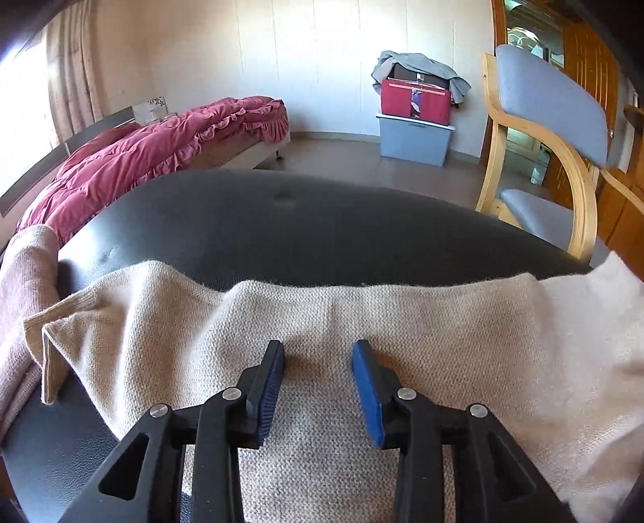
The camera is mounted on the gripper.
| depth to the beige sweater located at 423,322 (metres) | 0.129 |
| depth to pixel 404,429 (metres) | 0.064 |
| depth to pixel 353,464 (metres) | 0.086 |
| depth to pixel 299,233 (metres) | 0.195 |
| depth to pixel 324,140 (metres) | 1.962 |
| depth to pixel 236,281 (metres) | 0.166 |
